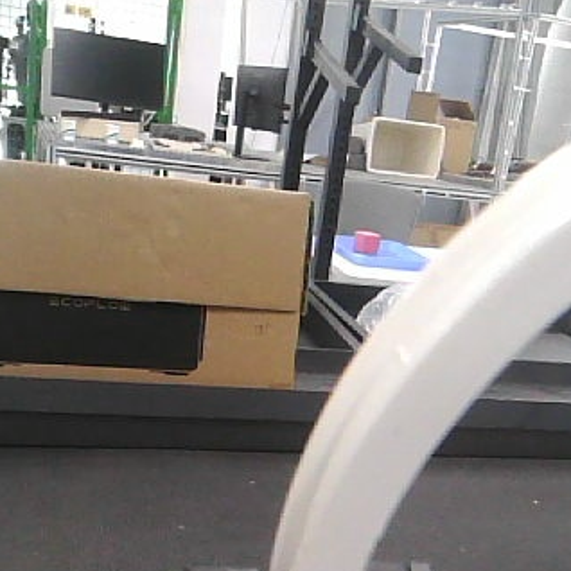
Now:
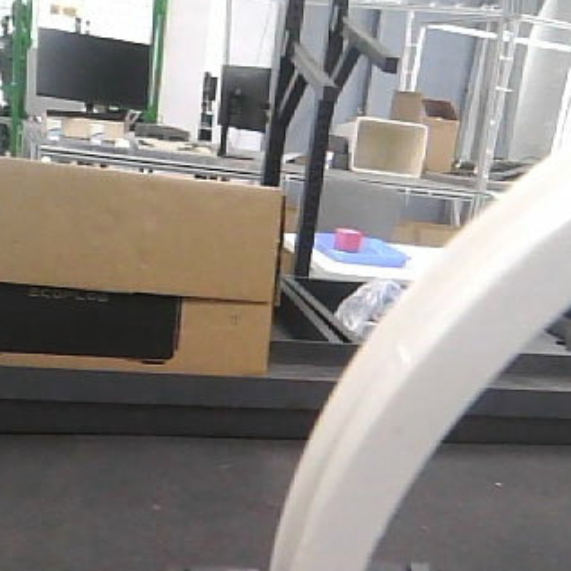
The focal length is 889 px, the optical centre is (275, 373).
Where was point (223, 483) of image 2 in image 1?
[249, 500]
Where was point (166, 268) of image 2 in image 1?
[189, 275]
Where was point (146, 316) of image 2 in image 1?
[170, 326]
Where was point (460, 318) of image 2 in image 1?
moved
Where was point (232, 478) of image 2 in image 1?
[258, 494]
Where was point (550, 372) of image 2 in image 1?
out of view
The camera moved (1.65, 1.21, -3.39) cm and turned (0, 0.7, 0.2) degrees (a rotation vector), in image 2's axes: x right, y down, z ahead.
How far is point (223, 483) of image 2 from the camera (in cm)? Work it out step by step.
Match in image 1: (249, 500)
Lens distortion: small
Without the rotation = (249, 500) rotated by (0, -0.7, -0.2) degrees = (239, 500)
Parallax in y = 500 - 483 = 17 px
Pixels from centre = 500 - 373 = 127 px
Depth = (focal length * move down - pixels from centre * move ahead) / parallax = (889 * 1.21 - 127 * (-3.39)) / 17 = (1075.69 - (-430.53)) / 17 = 1506.22 / 17 = 88.6 cm
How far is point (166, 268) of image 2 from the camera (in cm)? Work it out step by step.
Match in image 1: (189, 275)
Lens distortion: small
Without the rotation = (189, 275) rotated by (0, -0.7, -0.2) degrees = (178, 275)
Parallax in x = 178 - 166 = 12 px
Pixels from centre = 178 - 275 = -97 px
Depth = (focal length * move right - pixels from centre * move ahead) / parallax = (889 * 1.65 - (-97) * (-3.39)) / 12 = (1466.85 - 328.83) / 12 = 1138.02 / 12 = 94.8 cm
